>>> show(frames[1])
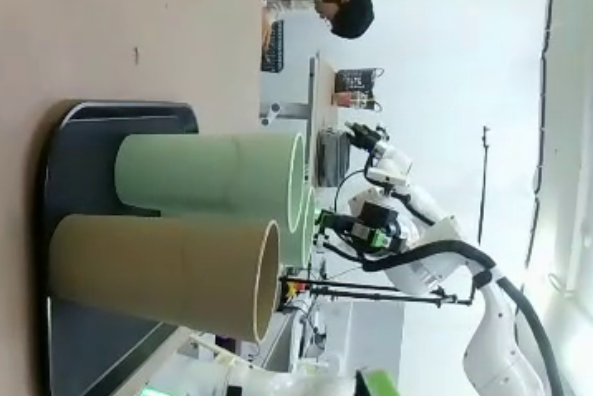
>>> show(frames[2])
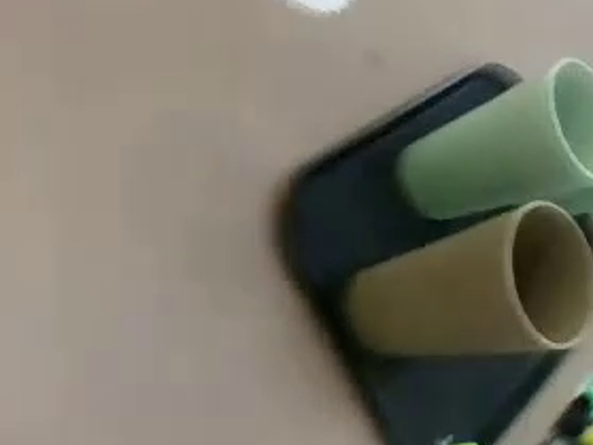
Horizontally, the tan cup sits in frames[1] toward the left.
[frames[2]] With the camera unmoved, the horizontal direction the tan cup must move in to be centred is left.
